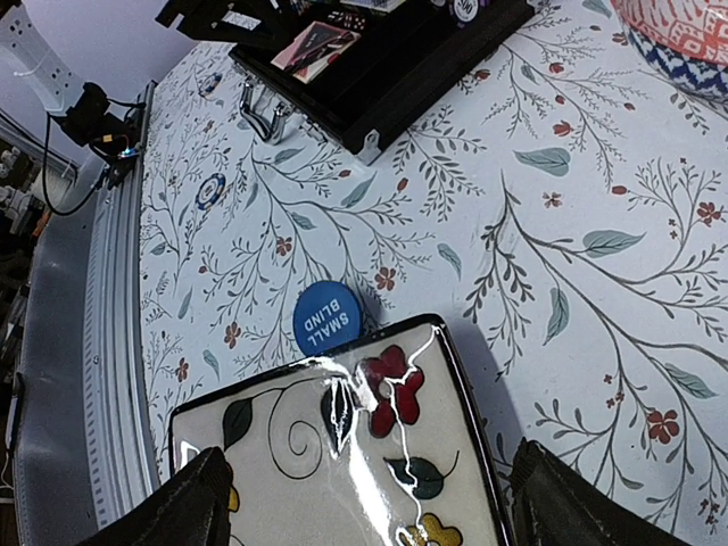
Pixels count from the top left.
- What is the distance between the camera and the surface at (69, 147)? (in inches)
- Roughly 27.2 in.
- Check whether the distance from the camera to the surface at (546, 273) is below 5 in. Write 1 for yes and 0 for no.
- 0
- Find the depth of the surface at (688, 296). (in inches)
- Roughly 5.3 in.
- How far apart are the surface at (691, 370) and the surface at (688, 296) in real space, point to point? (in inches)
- Roughly 1.3 in.
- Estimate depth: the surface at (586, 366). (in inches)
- Roughly 6.0 in.
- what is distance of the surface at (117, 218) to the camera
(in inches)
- Roughly 18.1 in.
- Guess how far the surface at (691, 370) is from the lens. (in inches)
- Roughly 4.9 in.
